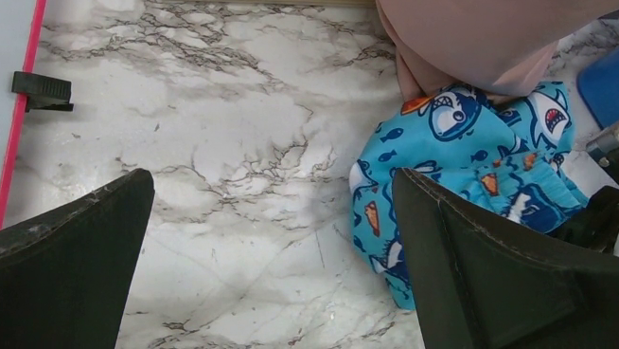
**Are my fingertips within 410 mm of the small black clip located at [46, 90]? Reply YES or NO.**
YES

